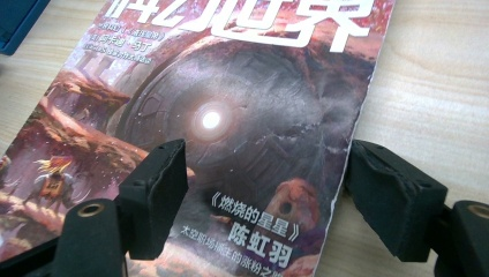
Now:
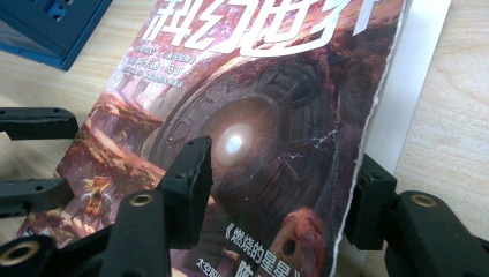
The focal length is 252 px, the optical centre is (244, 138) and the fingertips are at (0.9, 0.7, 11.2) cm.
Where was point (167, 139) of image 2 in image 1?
[136, 114]
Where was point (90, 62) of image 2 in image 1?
[40, 46]
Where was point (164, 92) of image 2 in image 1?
[130, 69]
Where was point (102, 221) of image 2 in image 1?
[62, 201]
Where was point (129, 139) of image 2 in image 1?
[92, 116]
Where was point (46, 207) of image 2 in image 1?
out of view
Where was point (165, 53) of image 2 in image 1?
[131, 30]
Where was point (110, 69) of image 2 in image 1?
[64, 52]
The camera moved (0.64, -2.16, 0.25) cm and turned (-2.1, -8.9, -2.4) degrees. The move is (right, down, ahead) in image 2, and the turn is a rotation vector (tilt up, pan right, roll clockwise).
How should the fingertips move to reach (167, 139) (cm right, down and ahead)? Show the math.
In image 1: (136, 114)
Lens distortion: small
Corrected for the turn = (136, 114) rotated by (2.1, 8.9, 2.4) degrees = (181, 103)
Disparity in y = 103 - 139 = -36 px
Pixels from centre = 103 - 138 = -35 px
Depth = (focal length * move down - pixels from centre * move ahead) / disparity = (252 * (-2.16) - (-35) * 0.25) / (-36) = (-544.32 - (-8.75)) / (-36) = -535.57 / (-36) = 14.9 cm
Right of the camera = (x - centre x) * depth / focal length = (167 - 244) * 14.9 / 252 = -4.6 cm
Down from the camera = (y - centre y) * depth / focal length = (139 - 138) * 14.9 / 252 = 0.1 cm
From the fingertips = (right, down, depth) - fingertips = (-4.6, 0.1, 14.9) - (0.9, 0.7, 11.2) = (-5.5, -0.6, 3.7) cm
Between the fingers? no
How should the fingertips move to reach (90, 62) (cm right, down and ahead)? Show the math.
In image 1: (40, 46)
Lens distortion: small
Corrected for the turn = (40, 46) rotated by (2.1, 8.9, 2.4) degrees = (99, 38)
Disparity in y = 38 - 62 = -24 px
Pixels from centre = 38 - 138 = -100 px
Depth = (focal length * move down - pixels from centre * move ahead) / disparity = (252 * (-2.16) - (-100) * 0.25) / (-24) = (-544.32 - (-25)) / (-24) = -519.32 / (-24) = 21.6 cm
Right of the camera = (x - centre x) * depth / focal length = (90 - 244) * 21.6 / 252 = -13.2 cm
Down from the camera = (y - centre y) * depth / focal length = (62 - 138) * 21.6 / 252 = -6.5 cm
From the fingertips = (right, down, depth) - fingertips = (-13.2, -6.5, 21.6) - (0.9, 0.7, 11.2) = (-14.1, -7.2, 10.4) cm
Between the fingers? no
